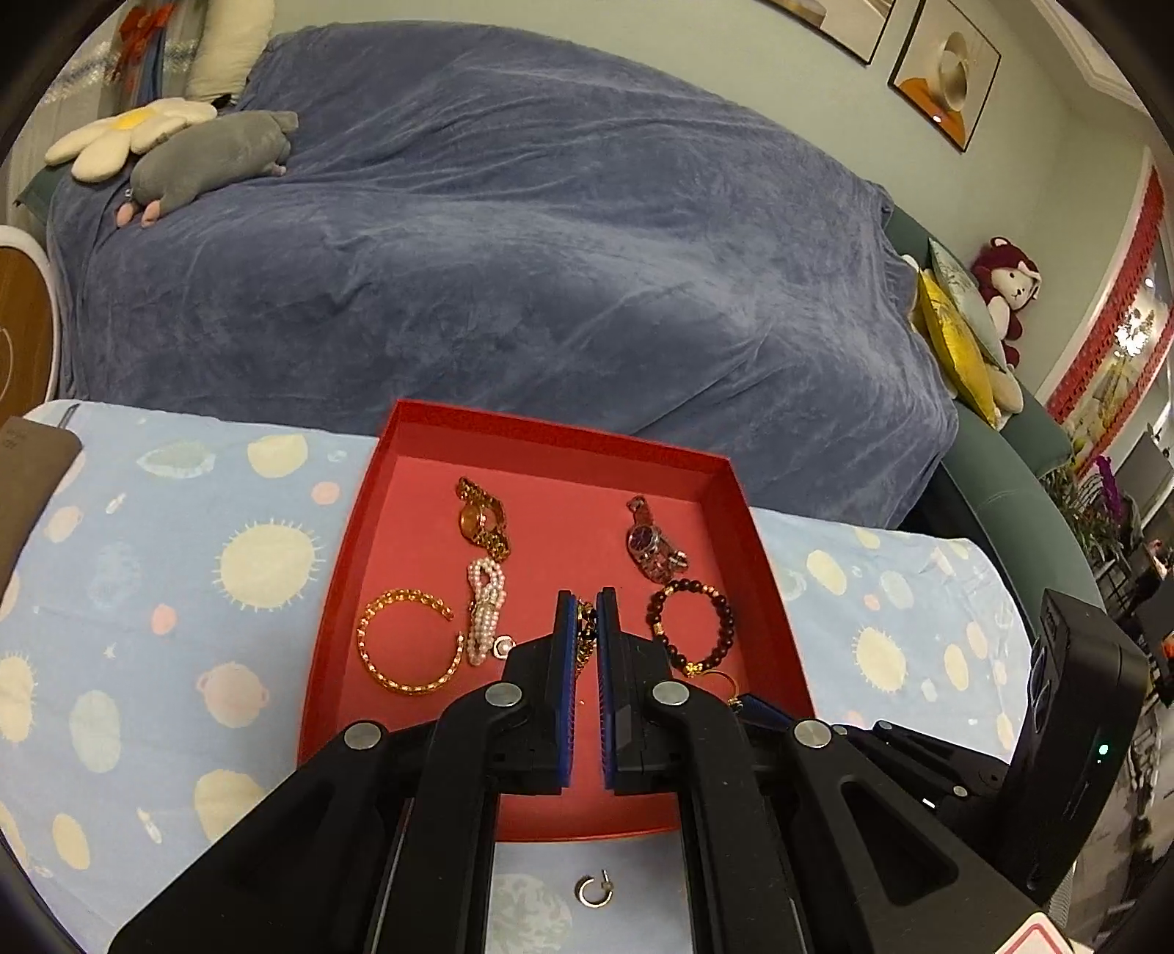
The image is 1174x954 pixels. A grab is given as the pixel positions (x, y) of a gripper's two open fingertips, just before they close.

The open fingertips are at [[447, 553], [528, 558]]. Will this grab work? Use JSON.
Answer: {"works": false, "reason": "slips"}

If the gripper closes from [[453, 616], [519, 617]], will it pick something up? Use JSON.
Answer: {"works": true}

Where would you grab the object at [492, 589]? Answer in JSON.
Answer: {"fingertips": [[451, 607], [522, 612]]}

